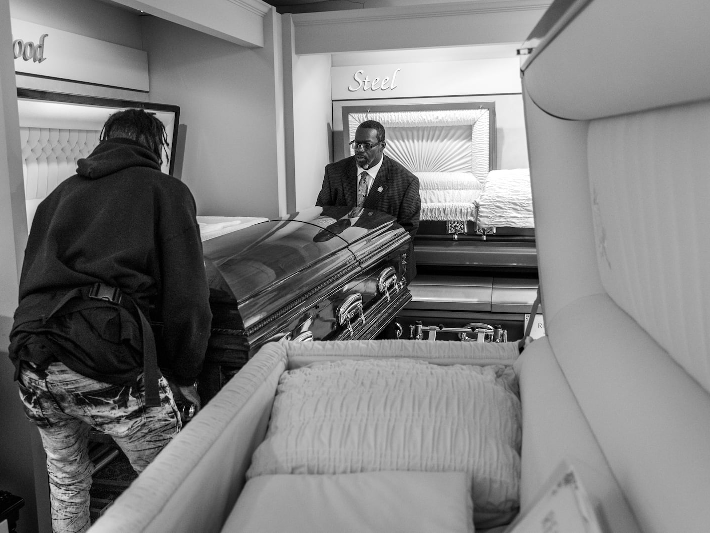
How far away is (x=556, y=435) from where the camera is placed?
1.09m

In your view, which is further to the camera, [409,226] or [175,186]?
[409,226]

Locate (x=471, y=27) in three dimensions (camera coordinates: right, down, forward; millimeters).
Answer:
(744, -1526, 4256)

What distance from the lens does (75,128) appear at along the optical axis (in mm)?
3550

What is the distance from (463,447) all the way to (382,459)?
160mm

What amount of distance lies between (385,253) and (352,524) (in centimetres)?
240

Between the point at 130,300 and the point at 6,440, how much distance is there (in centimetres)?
84

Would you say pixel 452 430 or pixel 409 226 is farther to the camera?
pixel 409 226

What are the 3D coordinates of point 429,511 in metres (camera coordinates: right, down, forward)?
(0.13, 0.41, 1.12)

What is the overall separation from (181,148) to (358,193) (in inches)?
52.6

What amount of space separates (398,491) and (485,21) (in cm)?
370

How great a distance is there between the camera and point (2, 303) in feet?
6.86

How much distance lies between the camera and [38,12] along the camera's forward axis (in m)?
3.54

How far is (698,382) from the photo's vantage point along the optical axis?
0.85m

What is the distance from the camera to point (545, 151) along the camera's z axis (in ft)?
4.75

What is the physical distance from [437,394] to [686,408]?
70cm

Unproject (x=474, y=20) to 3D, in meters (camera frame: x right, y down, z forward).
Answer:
(0.76, -1.57, 4.24)

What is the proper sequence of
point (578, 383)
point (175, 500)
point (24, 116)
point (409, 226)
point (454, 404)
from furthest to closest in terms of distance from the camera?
point (409, 226), point (24, 116), point (454, 404), point (578, 383), point (175, 500)

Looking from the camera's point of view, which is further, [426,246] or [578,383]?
[426,246]

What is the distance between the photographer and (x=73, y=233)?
1.80m

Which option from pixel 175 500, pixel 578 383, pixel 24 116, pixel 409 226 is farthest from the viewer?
pixel 409 226

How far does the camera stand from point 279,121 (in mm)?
4515

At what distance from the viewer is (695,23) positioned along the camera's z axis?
486 mm
